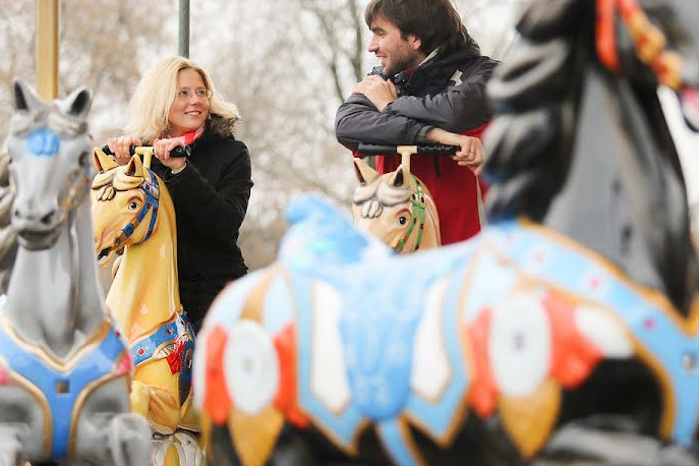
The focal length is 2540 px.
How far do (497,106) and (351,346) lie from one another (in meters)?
0.56

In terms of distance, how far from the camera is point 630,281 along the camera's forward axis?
14.9ft

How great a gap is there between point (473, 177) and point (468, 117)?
0.54m

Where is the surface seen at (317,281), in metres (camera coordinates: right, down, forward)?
(-0.07, 0.10, 5.39)

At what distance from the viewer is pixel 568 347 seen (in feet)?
14.7

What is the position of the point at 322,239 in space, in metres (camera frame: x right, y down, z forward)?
(-0.06, 0.01, 5.69)

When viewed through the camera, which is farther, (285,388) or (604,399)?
(285,388)

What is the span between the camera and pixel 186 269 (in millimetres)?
9611

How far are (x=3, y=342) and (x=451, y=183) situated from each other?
9.52 feet

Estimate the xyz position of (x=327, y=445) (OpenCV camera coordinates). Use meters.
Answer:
(-0.05, 0.44, 5.28)

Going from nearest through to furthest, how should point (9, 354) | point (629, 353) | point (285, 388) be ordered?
1. point (629, 353)
2. point (285, 388)
3. point (9, 354)

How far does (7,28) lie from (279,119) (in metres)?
4.60

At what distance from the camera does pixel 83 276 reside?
21.4 feet

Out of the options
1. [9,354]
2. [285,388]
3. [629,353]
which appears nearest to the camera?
[629,353]

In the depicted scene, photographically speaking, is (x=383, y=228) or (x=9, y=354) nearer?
(x=9, y=354)

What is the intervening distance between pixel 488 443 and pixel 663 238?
0.50 metres

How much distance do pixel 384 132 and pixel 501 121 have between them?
350 cm

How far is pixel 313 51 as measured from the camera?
97.3 feet

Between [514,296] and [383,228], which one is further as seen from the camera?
[383,228]

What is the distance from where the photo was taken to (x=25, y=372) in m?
6.25

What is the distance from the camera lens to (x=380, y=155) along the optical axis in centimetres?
888

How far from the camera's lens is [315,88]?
2971 cm

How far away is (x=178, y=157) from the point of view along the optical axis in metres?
9.04
